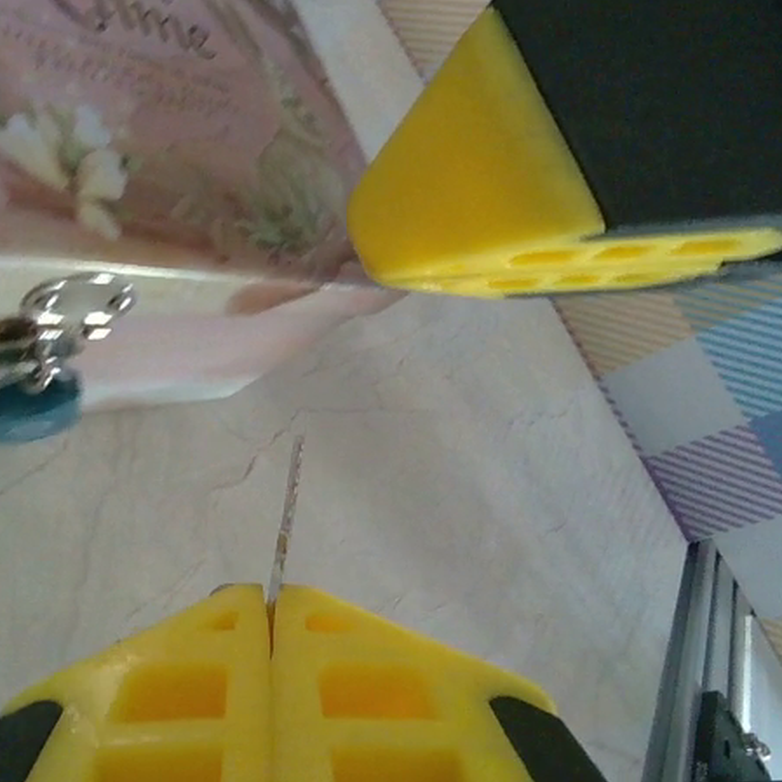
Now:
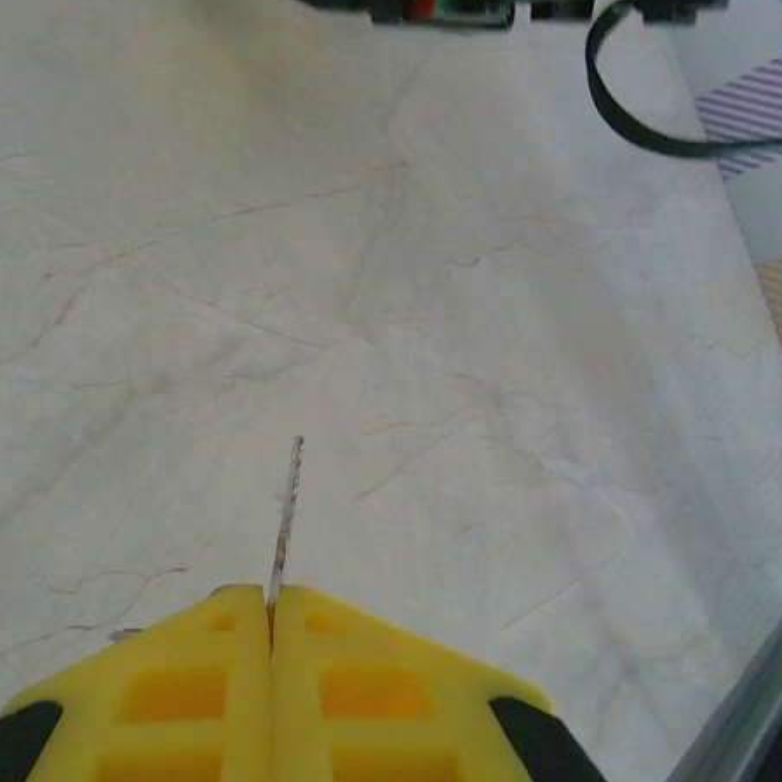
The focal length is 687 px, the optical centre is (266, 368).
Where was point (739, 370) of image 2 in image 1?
[563, 430]
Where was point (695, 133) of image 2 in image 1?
hidden
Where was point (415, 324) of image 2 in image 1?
[176, 608]
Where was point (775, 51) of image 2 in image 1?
hidden
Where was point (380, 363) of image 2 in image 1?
hidden
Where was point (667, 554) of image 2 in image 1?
hidden
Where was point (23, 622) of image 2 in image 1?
out of view
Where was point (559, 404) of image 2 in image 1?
[385, 600]
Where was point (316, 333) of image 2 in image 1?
hidden
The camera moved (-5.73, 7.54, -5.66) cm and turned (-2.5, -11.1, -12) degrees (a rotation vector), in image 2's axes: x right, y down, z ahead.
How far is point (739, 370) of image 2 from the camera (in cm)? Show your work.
Same point in image 1: (563, 430)
Lens distortion: small
Corrected for the turn = (563, 430) rotated by (2.5, 11.1, 12) degrees = (715, 487)
Shift in y = 487 - 370 = 117 px
Pixels from centre = 487 - 368 = 119 px
Depth = (focal length × move down - pixels from centre × move ahead) / shift = (687 × 7.54 - 119 × (-5.66)) / 117 = (5179.98 - (-673.54)) / 117 = 5853.52 / 117 = 50.0 cm
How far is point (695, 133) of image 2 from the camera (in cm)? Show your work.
Same point in image 1: hidden, so can't triangulate
Estimated depth ≈ 59.1 cm
